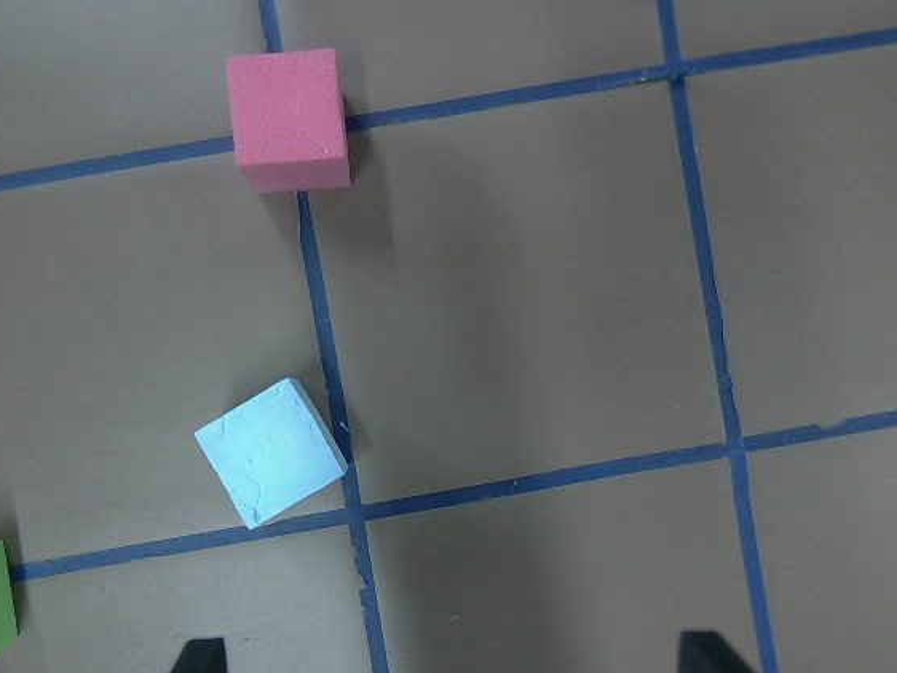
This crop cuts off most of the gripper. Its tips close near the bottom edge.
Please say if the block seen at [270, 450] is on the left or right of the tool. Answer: left
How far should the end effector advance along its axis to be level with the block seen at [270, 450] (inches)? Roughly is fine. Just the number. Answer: 9
